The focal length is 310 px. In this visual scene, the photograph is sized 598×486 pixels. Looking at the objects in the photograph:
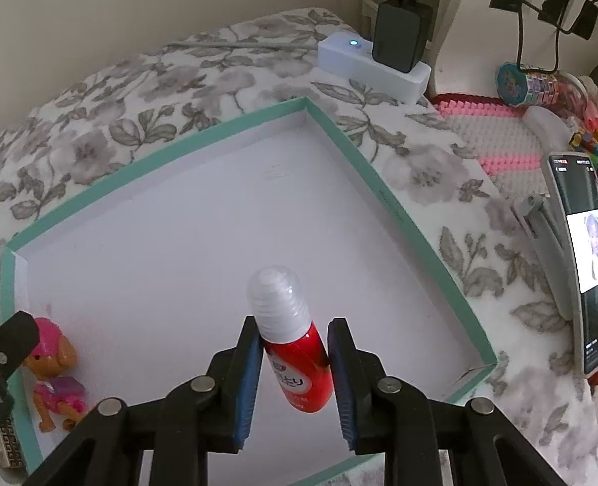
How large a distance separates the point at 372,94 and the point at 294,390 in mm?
265

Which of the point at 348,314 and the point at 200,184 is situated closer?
the point at 348,314

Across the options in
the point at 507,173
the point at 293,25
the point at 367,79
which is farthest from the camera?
the point at 293,25

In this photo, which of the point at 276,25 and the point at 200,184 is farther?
the point at 276,25

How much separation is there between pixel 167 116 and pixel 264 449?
280 millimetres

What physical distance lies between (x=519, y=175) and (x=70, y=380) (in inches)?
15.61

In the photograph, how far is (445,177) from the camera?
22.2cm

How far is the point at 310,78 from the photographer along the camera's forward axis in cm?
28.3

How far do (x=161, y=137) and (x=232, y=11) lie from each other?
11.03 inches

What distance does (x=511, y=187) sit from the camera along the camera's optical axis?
23.2 cm

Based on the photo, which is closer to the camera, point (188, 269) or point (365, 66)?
point (188, 269)

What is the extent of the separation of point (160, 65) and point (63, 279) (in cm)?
28.3

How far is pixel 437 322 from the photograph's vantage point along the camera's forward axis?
0.557 ft

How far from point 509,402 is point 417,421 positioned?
0.146m

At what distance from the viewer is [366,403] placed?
0.237 feet

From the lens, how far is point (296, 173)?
223 mm

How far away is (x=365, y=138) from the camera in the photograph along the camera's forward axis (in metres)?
0.242

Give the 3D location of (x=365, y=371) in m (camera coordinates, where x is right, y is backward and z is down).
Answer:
(0.020, -0.085, 0.038)

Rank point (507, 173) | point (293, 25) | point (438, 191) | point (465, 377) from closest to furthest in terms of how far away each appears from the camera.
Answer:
point (465, 377)
point (438, 191)
point (507, 173)
point (293, 25)

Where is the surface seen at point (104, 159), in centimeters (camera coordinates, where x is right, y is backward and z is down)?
(-18.3, -24.6, -7.9)

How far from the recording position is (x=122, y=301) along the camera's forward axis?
181 millimetres

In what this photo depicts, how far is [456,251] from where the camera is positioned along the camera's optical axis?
0.633 feet

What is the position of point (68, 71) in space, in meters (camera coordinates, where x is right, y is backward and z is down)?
(-0.353, -0.325, -0.265)
